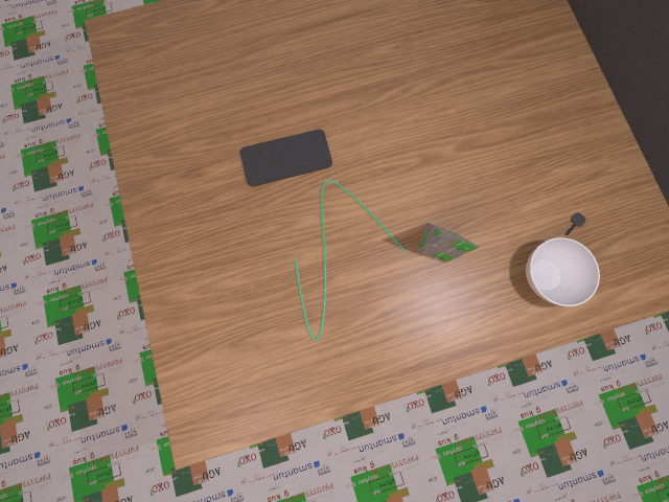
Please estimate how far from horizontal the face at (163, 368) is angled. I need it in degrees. Approx. 0 deg.
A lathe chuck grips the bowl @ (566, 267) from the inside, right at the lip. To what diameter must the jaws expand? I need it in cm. Approx. 10 centimetres.
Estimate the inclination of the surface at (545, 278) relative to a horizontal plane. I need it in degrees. Approx. 0 deg.
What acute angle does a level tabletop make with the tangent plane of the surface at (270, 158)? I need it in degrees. Approx. 0 deg.
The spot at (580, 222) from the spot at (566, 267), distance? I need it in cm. Approx. 9 centimetres.
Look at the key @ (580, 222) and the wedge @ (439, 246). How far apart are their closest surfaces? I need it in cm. Approx. 19 centimetres.
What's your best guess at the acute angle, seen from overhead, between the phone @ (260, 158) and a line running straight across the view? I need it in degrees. Approx. 15 deg.
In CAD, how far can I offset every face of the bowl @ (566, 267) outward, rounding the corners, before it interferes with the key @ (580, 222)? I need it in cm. Approx. 4 centimetres.
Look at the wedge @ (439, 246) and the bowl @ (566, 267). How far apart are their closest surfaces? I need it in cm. Approx. 11 centimetres.
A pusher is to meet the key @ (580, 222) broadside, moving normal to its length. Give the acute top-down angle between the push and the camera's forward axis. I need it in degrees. Approx. 47 deg.
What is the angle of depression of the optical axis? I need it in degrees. Approx. 80 deg.
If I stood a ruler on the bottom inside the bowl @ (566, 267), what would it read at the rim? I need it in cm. Approx. 5 centimetres.
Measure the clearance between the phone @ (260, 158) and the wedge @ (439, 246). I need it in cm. Approx. 20 centimetres.
